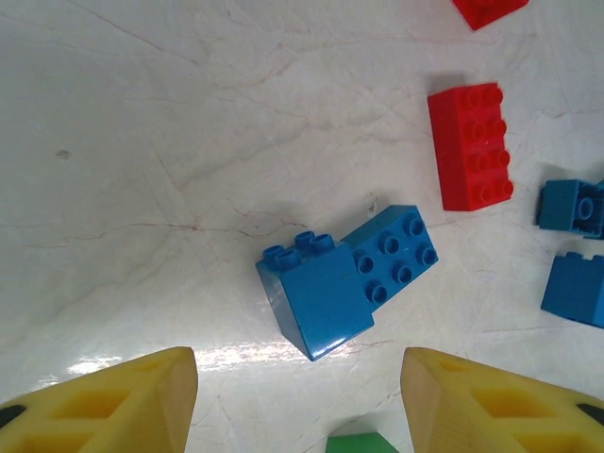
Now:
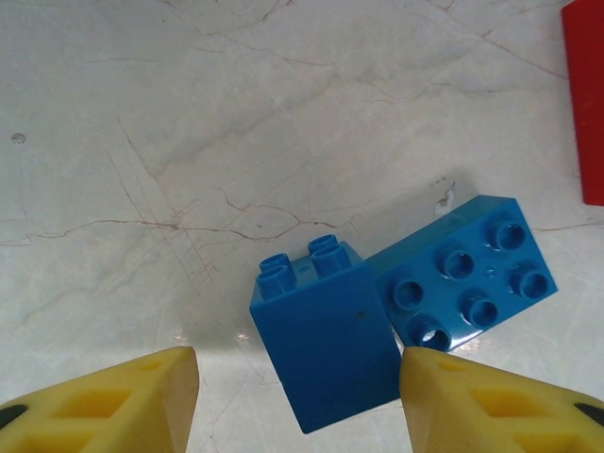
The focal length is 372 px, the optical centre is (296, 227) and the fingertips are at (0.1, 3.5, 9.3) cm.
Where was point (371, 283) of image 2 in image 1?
[350, 256]
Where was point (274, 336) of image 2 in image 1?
[293, 292]
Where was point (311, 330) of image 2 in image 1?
[317, 288]
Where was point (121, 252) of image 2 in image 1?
[149, 249]
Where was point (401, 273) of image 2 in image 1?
[360, 252]
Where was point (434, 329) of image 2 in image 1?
[379, 287]
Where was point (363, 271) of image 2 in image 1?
[346, 248]
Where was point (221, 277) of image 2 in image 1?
[228, 266]
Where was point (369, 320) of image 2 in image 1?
[349, 279]
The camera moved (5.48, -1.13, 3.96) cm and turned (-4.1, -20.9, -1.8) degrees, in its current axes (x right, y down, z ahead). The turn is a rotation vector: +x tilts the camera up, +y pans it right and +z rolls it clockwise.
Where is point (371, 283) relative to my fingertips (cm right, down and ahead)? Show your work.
In image 1: (350, 256)
Lens distortion: small
Without the rotation = (350, 256) rotated by (4.1, 20.9, 1.8) degrees = (502, 235)
Parallax in x = 502 − 371 = 131 px
Pixels from centre = 502 − 296 = 206 px
Depth = (focal length × move right − pixels from centre × move ahead) / parallax = (372 × 5.48 − 206 × 3.96) / 131 = (2038.56 − 815.76) / 131 = 1222.8 / 131 = 9.3 cm
Right of the camera = (x − centre x) × depth / focal length = (371 − 296) × 9.3 / 372 = 1.9 cm
Down from the camera = (y − centre y) × depth / focal length = (283 − 227) × 9.3 / 372 = 1.4 cm
Offset = (right, down, depth) − fingertips = (1.9, 1.4, 9.3) − (0.1, 3.5, 9.3) = (1.8, -2.1, 0.0) cm
Would the fingertips close on that exact spot? no
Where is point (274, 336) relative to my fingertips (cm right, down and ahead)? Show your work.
In image 1: (293, 292)
Lens distortion: small
Without the rotation = (293, 292) rotated by (4.1, 20.9, 1.8) degrees = (432, 270)
Parallax in x = 432 − 274 = 158 px
Pixels from centre = 432 − 296 = 136 px
Depth = (focal length × move right − pixels from centre × move ahead) / parallax = (372 × 5.48 − 136 × 3.96) / 158 = (2038.56 − 538.56) / 158 = 1500 / 158 = 9.5 cm
Right of the camera = (x − centre x) × depth / focal length = (274 − 296) × 9.5 / 372 = -0.6 cm
Down from the camera = (y − centre y) × depth / focal length = (336 − 227) × 9.5 / 372 = 2.8 cm
Offset = (right, down, depth) − fingertips = (-0.6, 2.8, 9.5) − (0.1, 3.5, 9.3) = (-0.7, -0.7, 0.2) cm
Would the fingertips close on that exact spot? maybe
